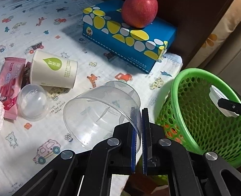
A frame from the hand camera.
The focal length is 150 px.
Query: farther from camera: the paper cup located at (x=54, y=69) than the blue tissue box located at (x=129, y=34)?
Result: No.
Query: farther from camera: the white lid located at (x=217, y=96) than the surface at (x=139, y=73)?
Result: No.
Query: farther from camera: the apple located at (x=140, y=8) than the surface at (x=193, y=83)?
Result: No.
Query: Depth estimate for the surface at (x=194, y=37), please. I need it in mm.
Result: That's 373 millimetres.
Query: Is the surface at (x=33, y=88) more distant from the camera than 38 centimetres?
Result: No.
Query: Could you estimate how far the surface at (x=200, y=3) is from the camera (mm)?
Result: Estimated at 299 millimetres.
